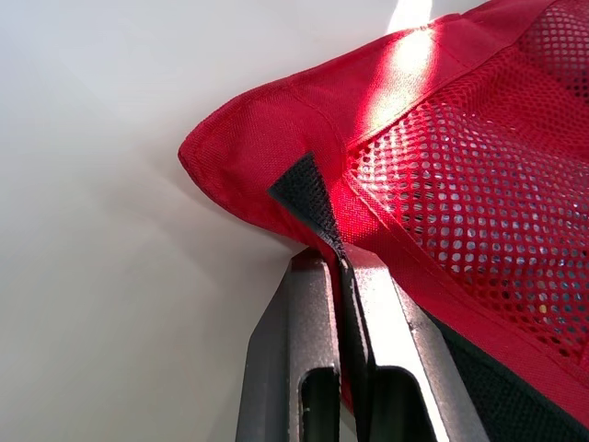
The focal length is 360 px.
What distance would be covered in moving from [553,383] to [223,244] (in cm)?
9.5

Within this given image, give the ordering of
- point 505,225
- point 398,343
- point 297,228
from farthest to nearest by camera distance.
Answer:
1. point 505,225
2. point 297,228
3. point 398,343

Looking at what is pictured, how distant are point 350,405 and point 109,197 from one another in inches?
3.20

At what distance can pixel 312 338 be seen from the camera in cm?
6.1

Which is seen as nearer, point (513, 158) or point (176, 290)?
point (176, 290)

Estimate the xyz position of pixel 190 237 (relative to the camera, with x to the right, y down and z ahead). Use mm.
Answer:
(-29, 4, 101)

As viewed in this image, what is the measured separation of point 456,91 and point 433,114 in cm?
2.3

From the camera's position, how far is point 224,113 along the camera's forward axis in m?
0.099

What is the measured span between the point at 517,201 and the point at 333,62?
0.085 m

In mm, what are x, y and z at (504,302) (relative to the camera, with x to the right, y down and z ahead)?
(64, 24, 110)

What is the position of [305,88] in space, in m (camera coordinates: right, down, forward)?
(0.003, -0.045, 0.122)

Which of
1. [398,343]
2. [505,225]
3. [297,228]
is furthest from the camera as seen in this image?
[505,225]

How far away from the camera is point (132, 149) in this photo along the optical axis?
10.6 cm

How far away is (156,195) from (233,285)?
34 millimetres

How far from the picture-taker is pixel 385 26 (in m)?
0.177

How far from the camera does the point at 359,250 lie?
8.3cm

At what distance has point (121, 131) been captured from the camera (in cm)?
10.8

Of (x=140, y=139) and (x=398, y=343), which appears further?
(x=140, y=139)

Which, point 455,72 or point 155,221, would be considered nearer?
point 155,221

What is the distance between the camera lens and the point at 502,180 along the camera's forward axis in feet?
0.412

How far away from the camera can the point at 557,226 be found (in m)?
0.125

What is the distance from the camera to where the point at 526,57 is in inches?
6.75

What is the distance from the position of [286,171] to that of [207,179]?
2.0 centimetres
